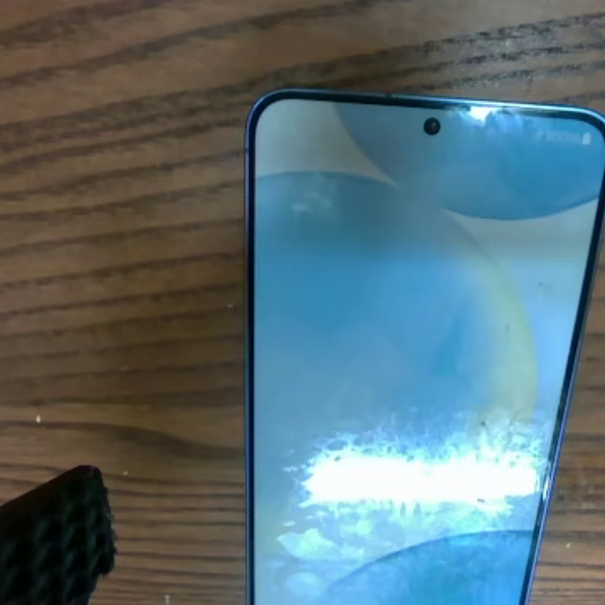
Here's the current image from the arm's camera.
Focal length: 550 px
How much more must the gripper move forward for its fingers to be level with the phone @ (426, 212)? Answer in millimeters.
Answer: 41 millimeters.
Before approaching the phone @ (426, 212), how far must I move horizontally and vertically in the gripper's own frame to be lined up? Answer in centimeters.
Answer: Right: 1.2 centimeters / up: 3.9 centimeters.
